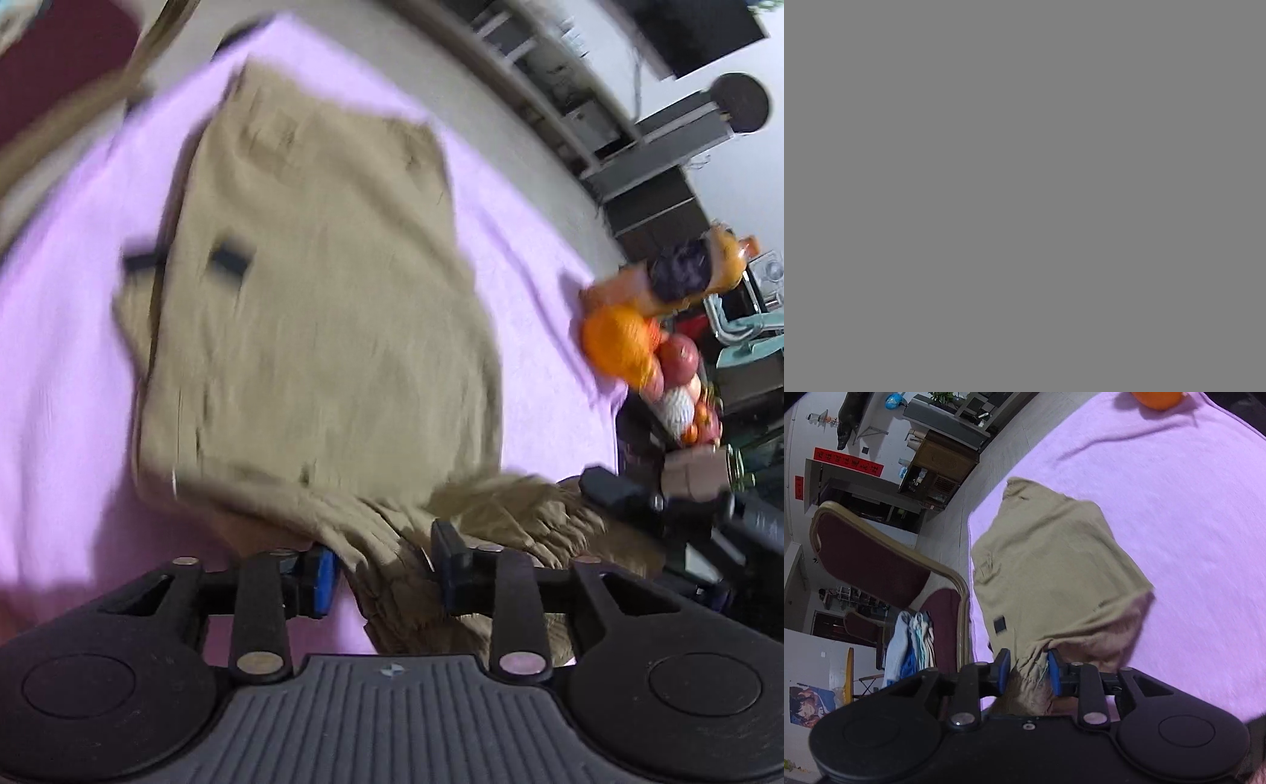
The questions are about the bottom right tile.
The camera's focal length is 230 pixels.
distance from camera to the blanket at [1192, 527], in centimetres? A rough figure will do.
It's about 20 cm away.
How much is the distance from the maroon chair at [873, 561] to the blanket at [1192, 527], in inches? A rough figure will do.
Just about 29 in.
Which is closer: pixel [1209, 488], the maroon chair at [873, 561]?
That's pixel [1209, 488].
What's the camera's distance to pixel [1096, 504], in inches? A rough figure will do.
Pixel [1096, 504] sits about 12 in away.
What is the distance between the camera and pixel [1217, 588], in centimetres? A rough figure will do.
Around 17 cm.
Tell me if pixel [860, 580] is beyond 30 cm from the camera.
yes
